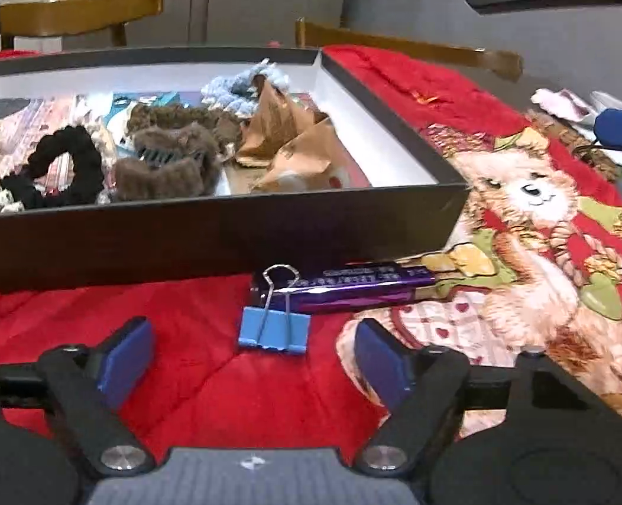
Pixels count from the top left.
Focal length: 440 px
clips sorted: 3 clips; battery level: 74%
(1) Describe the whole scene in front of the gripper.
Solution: A table is covered with a red cloth printed with a teddy bear, and an open dark-sided box of assorted items sits on it. A blue binder clip and a shiny purple item lie in front of the box, between the gripper's fingers. Wooden chair backs can be seen behind the table.
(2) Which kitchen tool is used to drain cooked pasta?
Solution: A colander
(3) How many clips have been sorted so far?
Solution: 3 clips have been sorted so far.
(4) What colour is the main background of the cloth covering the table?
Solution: The cloth's main background is red.
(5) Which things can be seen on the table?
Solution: Binder clip, purple item, open box, scrunchie, hair claw clip, brown paper
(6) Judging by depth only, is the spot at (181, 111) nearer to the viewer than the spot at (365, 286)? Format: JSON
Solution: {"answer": false}
